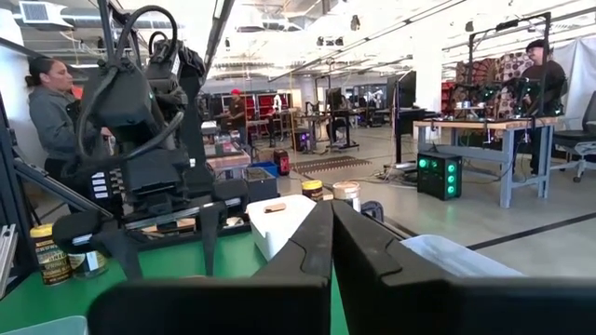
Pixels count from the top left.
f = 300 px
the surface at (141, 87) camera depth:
29 cm.
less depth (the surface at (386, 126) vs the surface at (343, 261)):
The surface at (343, 261).
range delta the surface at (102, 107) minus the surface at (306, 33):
-505 cm.
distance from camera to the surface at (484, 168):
370 cm.
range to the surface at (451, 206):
314 cm.
